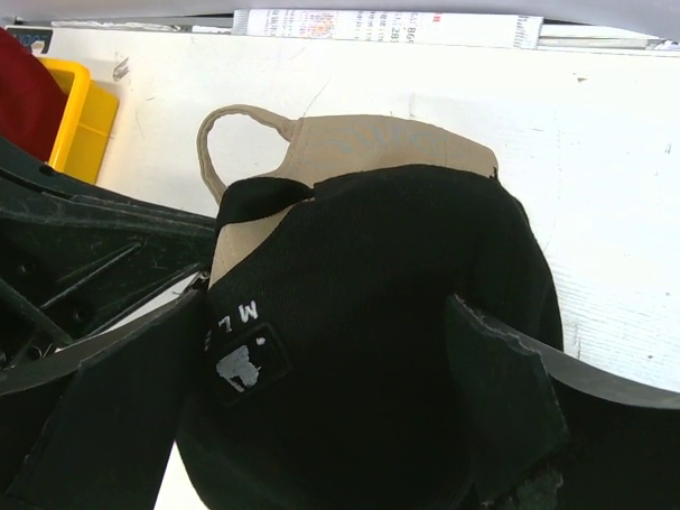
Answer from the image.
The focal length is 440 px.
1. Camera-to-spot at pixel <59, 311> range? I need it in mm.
189 millimeters or so.
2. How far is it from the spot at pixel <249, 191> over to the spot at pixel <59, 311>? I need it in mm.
It's about 106 millimeters.
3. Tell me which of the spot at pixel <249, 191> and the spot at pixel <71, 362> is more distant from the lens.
The spot at pixel <249, 191> is farther.
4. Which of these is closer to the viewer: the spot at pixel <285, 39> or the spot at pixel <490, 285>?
Closer: the spot at pixel <490, 285>
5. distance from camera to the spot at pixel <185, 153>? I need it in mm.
It's roughly 485 millimeters from the lens.
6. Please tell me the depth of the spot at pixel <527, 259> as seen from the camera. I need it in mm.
About 150 millimeters from the camera.
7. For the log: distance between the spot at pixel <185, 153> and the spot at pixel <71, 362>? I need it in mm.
Around 436 millimeters.
